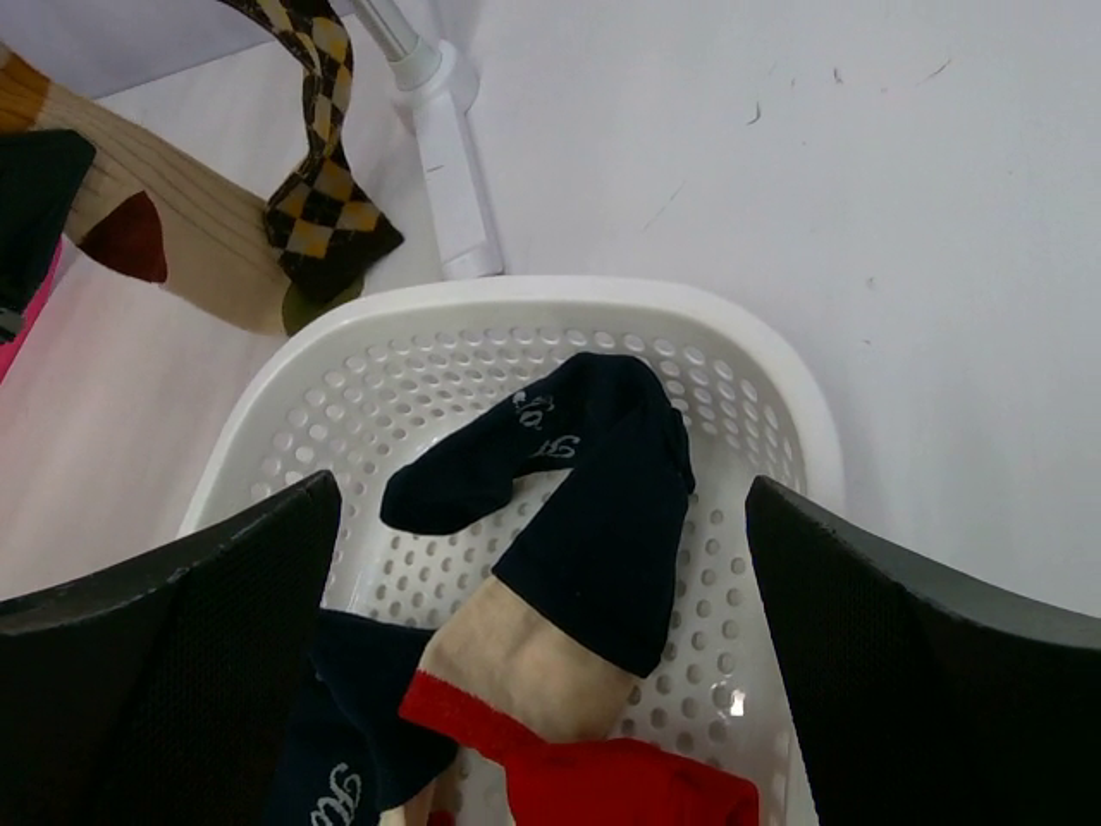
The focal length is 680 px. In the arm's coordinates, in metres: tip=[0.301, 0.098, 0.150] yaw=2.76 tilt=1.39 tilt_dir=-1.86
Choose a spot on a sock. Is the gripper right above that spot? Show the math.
Sock: pixel (613, 782)
Going straight down, the gripper lands at: (682, 606)
Offset right in the image ≈ -0.014 m
Offset up in the image ≈ -0.057 m
Image right, in the arm's axes = (cos(yaw), sin(yaw)) = (cos(2.76), sin(2.76)) = (-0.928, 0.372)
Image up, in the arm's axes = (-sin(yaw), cos(yaw)) = (-0.372, -0.928)
Move = offset right · image right + offset up · image up = -0.014 · (-0.928, 0.372) + (-0.057) · (-0.372, -0.928) = (0.034, 0.048) m
Target = tip + move = (0.301, 0.098) + (0.034, 0.048) = (0.335, 0.146) m
Distance to move = √(0.034² + 0.048²) = 0.059 m
Lined up (within 0.02 m)? 0.059 ≥ 0.02, so no
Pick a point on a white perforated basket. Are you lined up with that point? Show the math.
White perforated basket: pixel (403, 365)
Going straight down, the gripper lands at: (682, 606)
Offset right in the image ≈ -0.100 m
Offset up in the image ≈ 0.099 m
Image right, in the arm's axes = (cos(yaw), sin(yaw)) = (cos(2.76), sin(2.76)) = (-0.928, 0.372)
Image up, in the arm's axes = (-sin(yaw), cos(yaw)) = (-0.372, -0.928)
Move = offset right · image right + offset up · image up = -0.100 · (-0.928, 0.372) + 0.099 · (-0.372, -0.928) = (0.056, -0.129) m
Target = tip + move = (0.301, 0.098) + (0.056, -0.129) = (0.357, -0.031) m
Distance to move = √(0.056² + (-0.129)²) = 0.141 m
Lined up (within 0.02 m)? 0.141 ≥ 0.02, so no
